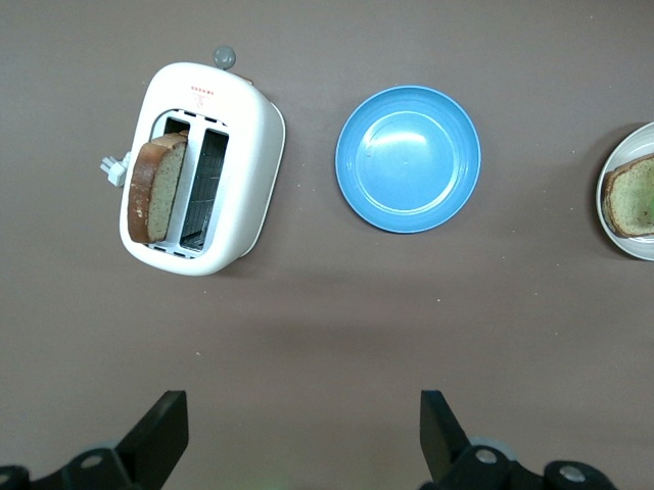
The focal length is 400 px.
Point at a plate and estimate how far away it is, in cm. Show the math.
Location: (407, 148)
Endpoints: (355, 211), (460, 106)
Apparent size = √((460 - 355)² + (211 - 106)²) = 148 px
Physical size ≈ 19.8 cm
Depth = focal length × physical size / apparent size = 400 × 19.8 / 148 = 53.5 cm
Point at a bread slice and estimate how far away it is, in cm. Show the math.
Location: (155, 176)
Endpoints: (140, 242), (164, 135)
Apparent size = √((164 - 140)² + (242 - 135)²) = 110 px
Physical size ≈ 10.6 cm
Depth = focal length × physical size / apparent size = 400 × 10.6 / 110 = 38.5 cm
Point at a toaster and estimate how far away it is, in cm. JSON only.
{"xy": [235, 127], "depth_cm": 40.4}
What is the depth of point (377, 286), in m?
0.596
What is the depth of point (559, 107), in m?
0.549
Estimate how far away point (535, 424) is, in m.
0.629
